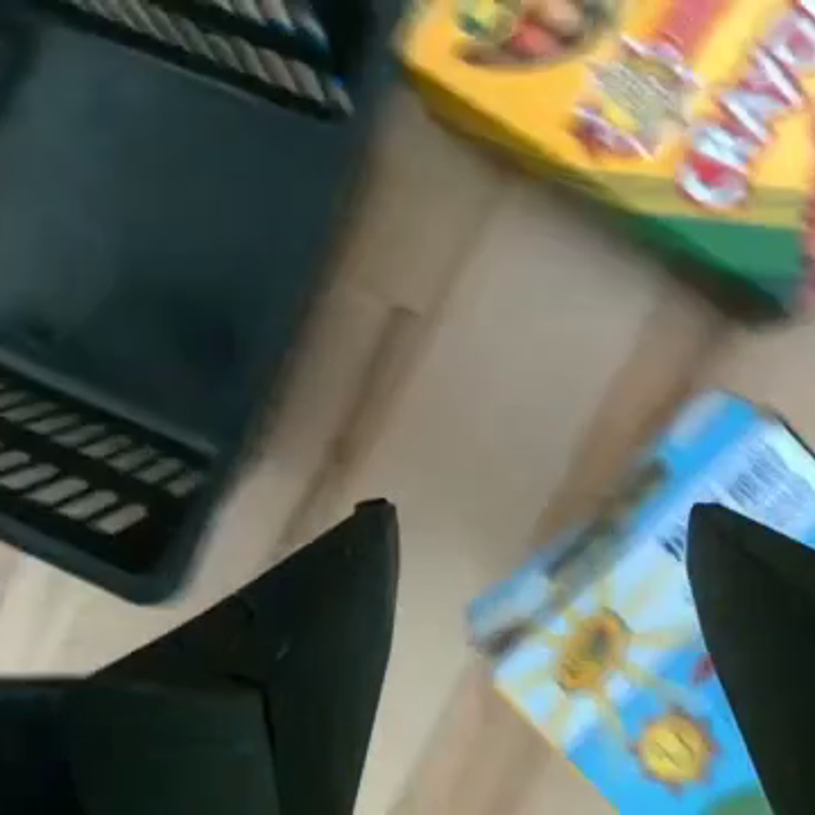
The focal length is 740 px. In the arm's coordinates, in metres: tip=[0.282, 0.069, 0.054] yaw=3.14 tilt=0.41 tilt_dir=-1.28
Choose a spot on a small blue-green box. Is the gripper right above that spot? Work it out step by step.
Small blue-green box: pixel (659, 646)
Where the gripper would land: (559, 508)
Offset right in the picture ≈ 0.019 m
Offset up in the picture ≈ -0.022 m
Picture right, in the arm's axes = (cos(yaw), sin(yaw)) = (cos(3.14), sin(3.14)) = (-1.000, 0.002)
Picture up, in the arm's axes = (-sin(yaw), cos(yaw)) = (-0.002, -1.000)
Move = offset right × picture right + offset up × picture up = 0.019 × (-1.000, 0.002) + (-0.022) × (-0.002, -1.000) = (-0.019, 0.022) m
Target = tip + move = (0.282, 0.069) + (-0.019, 0.022) = (0.263, 0.091) m
Distance to move = √((-0.019)² + 0.022²) = 0.029 m
Lined up (within 0.02 m)? 0.029 ≥ 0.02, so no
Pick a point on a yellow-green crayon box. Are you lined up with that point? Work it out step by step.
Yellow-green crayon box: pixel (725, 114)
Where the gripper would land: (559, 508)
Offset right in the picture ≈ 0.033 m
Offset up in the picture ≈ 0.077 m
Picture right, in the arm's axes = (cos(yaw), sin(yaw)) = (cos(3.14), sin(3.14)) = (-1.000, 0.002)
Picture up, in the arm's axes = (-sin(yaw), cos(yaw)) = (-0.002, -1.000)
Move = offset right × picture right + offset up × picture up = 0.033 × (-1.000, 0.002) + 0.077 × (-0.002, -1.000) = (-0.033, -0.077) m
Target = tip + move = (0.282, 0.069) + (-0.033, -0.077) = (0.249, -0.008) m
Distance to move = √((-0.033)² + (-0.077)²) = 0.084 m
Lined up (within 0.02 m)? 0.084 ≥ 0.02, so no
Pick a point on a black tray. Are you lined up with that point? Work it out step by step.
Black tray: pixel (21, 250)
Where the gripper would land: (559, 508)
Offset right in the picture ≈ -0.130 m
Offset up in the picture ≈ 0.063 m
Picture right, in the arm's axes = (cos(yaw), sin(yaw)) = (cos(3.14), sin(3.14)) = (-1.000, 0.002)
Picture up, in the arm's axes = (-sin(yaw), cos(yaw)) = (-0.002, -1.000)
Move = offset right × picture right + offset up × picture up = -0.130 × (-1.000, 0.002) + 0.063 × (-0.002, -1.000) = (0.130, -0.063) m
Target = tip + move = (0.282, 0.069) + (0.130, -0.063) = (0.412, 0.006) m
Distance to move = √(0.130² + (-0.063)²) = 0.144 m
Lined up (within 0.02 m)? 0.144 ≥ 0.02, so no
